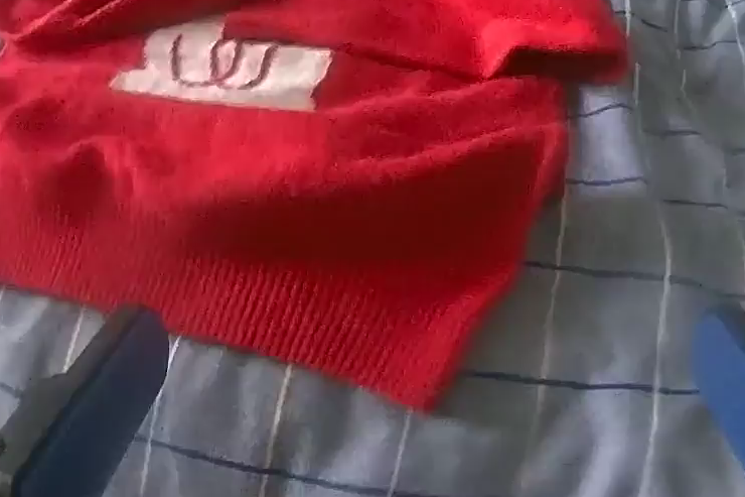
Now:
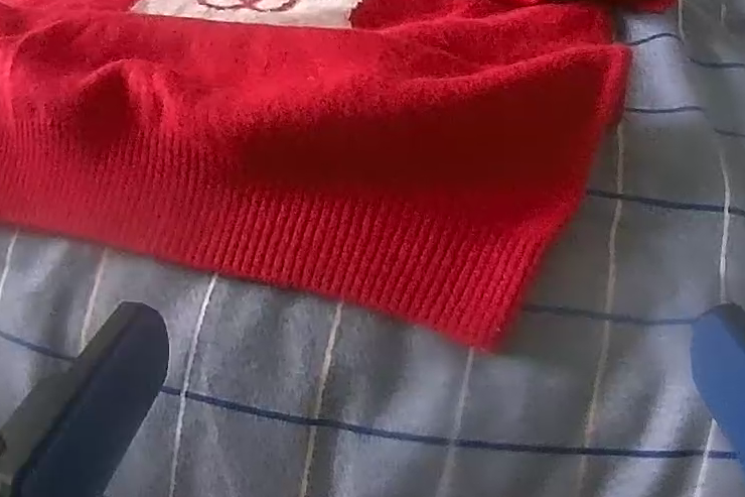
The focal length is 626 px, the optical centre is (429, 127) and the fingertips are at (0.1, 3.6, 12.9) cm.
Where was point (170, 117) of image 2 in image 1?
[139, 192]
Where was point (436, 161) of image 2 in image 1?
[378, 237]
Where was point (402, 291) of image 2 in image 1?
[346, 355]
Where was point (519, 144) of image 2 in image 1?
[457, 221]
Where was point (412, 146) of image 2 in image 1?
[355, 224]
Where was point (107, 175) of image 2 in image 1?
[83, 243]
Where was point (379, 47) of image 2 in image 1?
[325, 130]
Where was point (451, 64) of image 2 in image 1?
[397, 143]
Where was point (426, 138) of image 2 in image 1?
[368, 217]
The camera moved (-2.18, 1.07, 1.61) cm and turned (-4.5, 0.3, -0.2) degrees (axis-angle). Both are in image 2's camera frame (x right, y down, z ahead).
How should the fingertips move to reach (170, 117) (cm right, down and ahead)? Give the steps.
Match in image 1: (139, 192)
Lens distortion: too large to triangulate
Depth ≈ 21.5 cm
Right of the camera ≈ -9.5 cm
Down from the camera ≈ -0.4 cm
Offset = (right, down, depth) − fingertips = (-9.5, -0.4, 21.5) − (0.1, 3.6, 12.9) = (-9.6, -4.0, 8.6) cm
Between the fingers? no
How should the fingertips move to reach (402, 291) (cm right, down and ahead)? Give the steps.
Match in image 1: (346, 355)
Lens distortion: small
Corrected for the turn = (346, 355) rotated by (4.5, -0.3, 0.2) degrees = (344, 301)
Shift in x = 344 − 402 = -58 px
Pixels from centre = 344 − 429 = -85 px
Depth = (focal length × move right − pixels from centre × move ahead) / shift = (626 × (-2.18) − (-85) × 1.61) / (-58) = (-1364.68 − (-136.85)) / (-58) = -1227.83 / (-58) = 21.2 cm
Right of the camera ≈ -0.9 cm
Down from the camera ≈ 5.8 cm
Offset = (right, down, depth) − fingertips = (-0.9, 5.8, 21.2) − (0.1, 3.6, 12.9) = (-1.0, 2.2, 8.3) cm
Between the fingers? no
